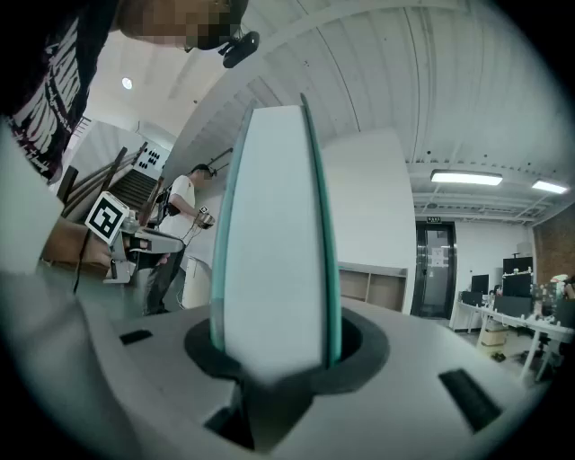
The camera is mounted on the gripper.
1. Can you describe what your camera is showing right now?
A fisheye view shows a tall pale object with teal sides standing upright in the middle, with people on the left and a white-walled workspace with desks and monitors behind it.
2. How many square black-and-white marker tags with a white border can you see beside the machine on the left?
There is one such marker tag.
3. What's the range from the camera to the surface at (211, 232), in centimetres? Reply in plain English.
Somewhere near 250.4 cm.
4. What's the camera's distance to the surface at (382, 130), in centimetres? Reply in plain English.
Approximately 118.2 cm.
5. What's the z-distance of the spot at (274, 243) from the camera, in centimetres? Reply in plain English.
It's about 7.0 cm away.
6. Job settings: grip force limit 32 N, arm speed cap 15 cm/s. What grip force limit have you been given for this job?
The grip force limit is 32 N.
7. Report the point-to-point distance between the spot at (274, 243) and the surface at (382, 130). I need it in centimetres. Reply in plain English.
Straight line: 194.1 cm.
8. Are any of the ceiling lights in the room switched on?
Yes, there are lights glowing on the ceiling.
